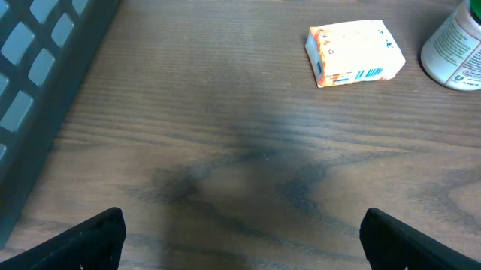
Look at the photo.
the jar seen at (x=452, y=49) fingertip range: 0.227 meters
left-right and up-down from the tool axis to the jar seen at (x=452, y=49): 0.173 meters right and 0.049 meters up
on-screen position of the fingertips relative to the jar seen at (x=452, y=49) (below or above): below
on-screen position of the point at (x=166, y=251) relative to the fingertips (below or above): below
